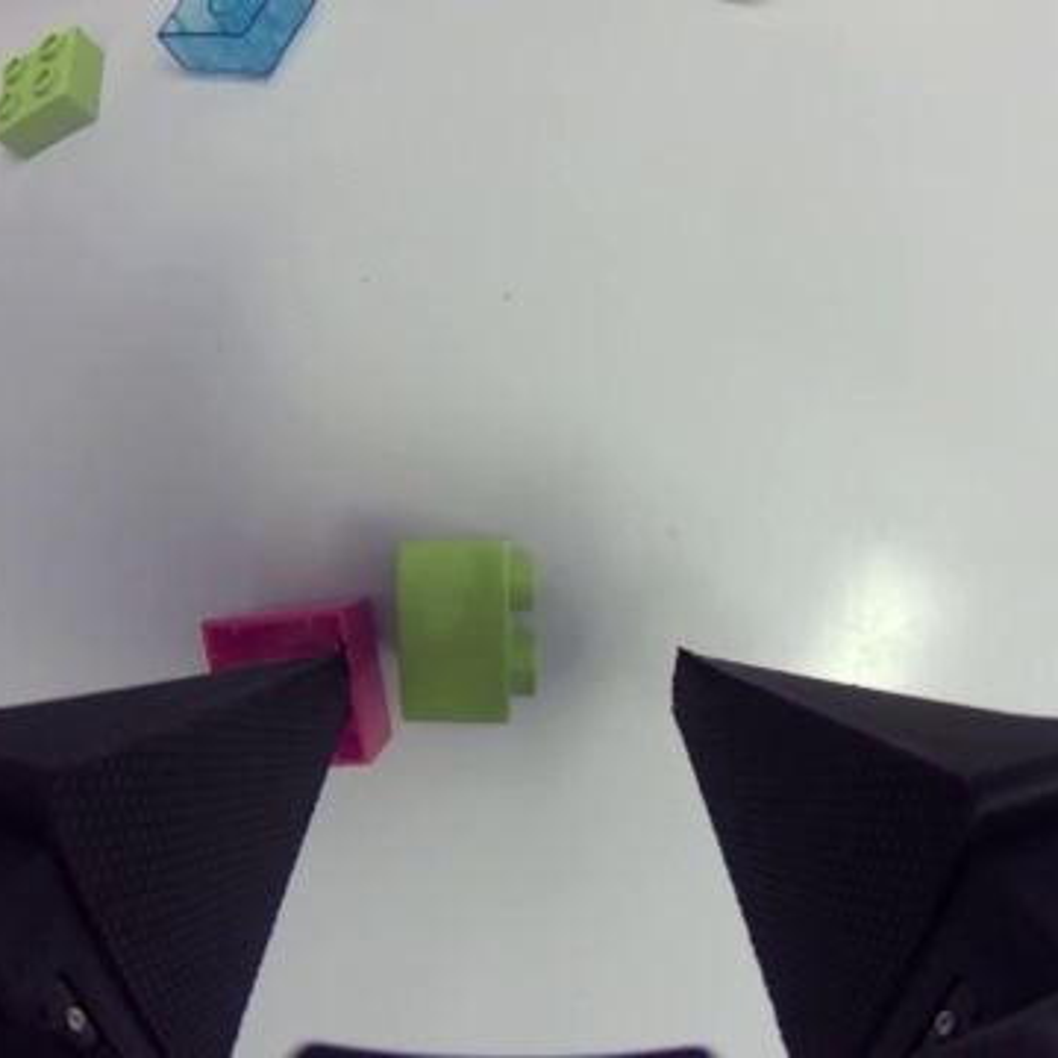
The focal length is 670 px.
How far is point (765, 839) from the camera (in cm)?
7.7
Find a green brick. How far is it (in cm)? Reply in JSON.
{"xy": [465, 577], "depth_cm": 11.0}
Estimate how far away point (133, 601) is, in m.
0.146
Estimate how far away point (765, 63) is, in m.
0.144
